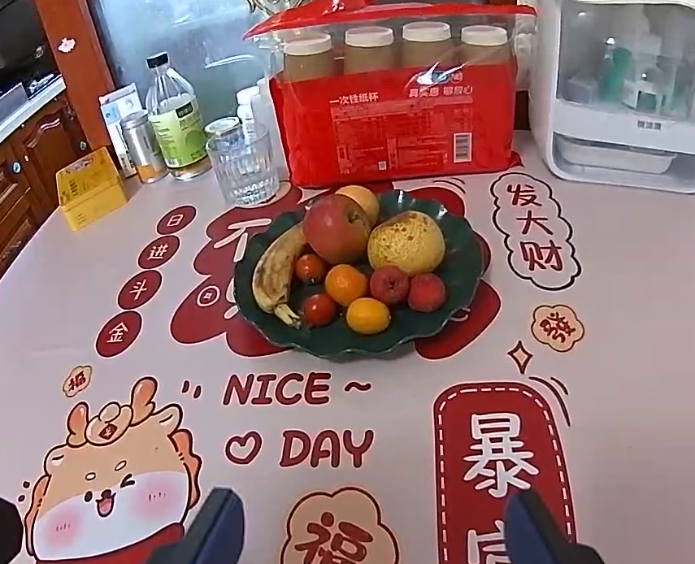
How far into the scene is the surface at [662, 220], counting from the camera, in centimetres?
Around 49.9 cm
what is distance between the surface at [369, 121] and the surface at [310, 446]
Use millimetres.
Around 365 mm
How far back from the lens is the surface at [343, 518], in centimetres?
Around 30.4 cm
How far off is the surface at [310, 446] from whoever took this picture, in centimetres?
Around 34.9 cm
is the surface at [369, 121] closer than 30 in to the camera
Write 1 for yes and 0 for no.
1
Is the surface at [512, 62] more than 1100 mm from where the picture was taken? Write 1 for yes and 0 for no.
0
